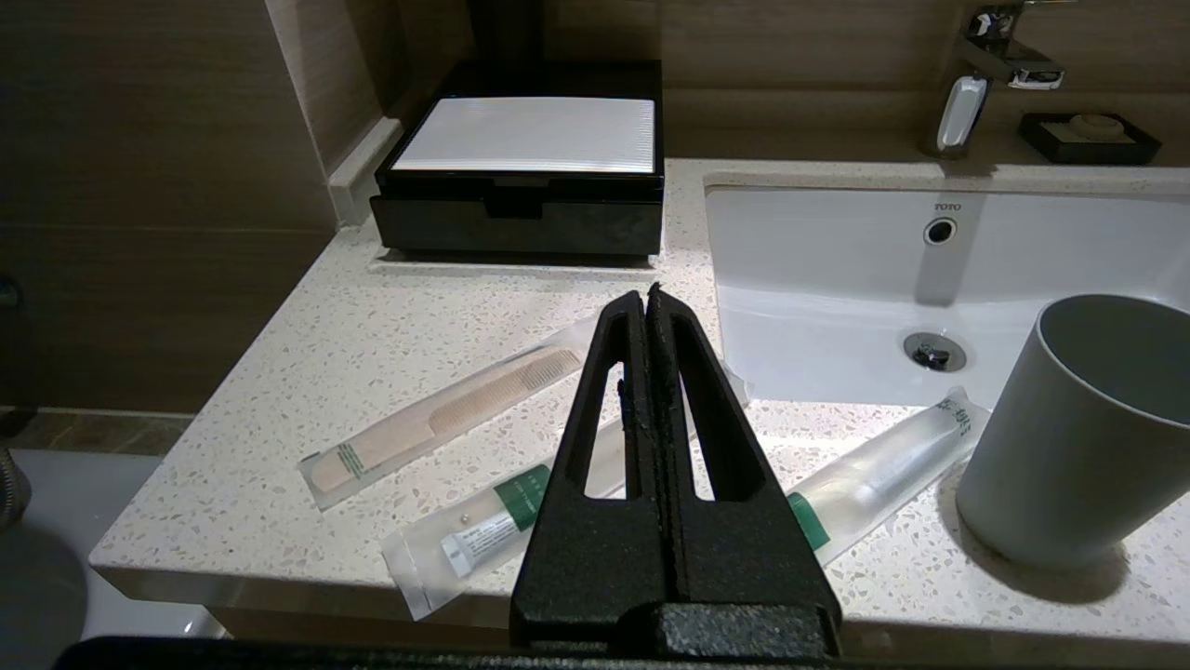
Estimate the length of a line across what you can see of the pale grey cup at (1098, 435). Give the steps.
Actual span ~ 12.1 cm
Opposite edges: (1036, 566), (1160, 305)
Apparent span = sqrt((1160 - 1036)**2 + (566 - 305)**2) = 289 px
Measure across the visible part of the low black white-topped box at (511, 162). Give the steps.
Actual span ~ 20.9 cm
Opposite edges: (383, 162), (662, 162)
Apparent span = 662 - 383 = 279 px
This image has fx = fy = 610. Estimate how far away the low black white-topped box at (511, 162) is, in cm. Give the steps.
Distance from the camera = focal length * actual span / apparent span = 610 * 20.9 / 279 = 45.7 cm
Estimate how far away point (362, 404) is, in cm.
36.7
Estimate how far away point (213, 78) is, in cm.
44.4
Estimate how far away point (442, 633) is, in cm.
29.6
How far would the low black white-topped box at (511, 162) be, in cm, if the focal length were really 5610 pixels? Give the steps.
Distance from the camera = focal length * actual span / apparent span = 5610 * 20.9 / 279 = 420.2 cm
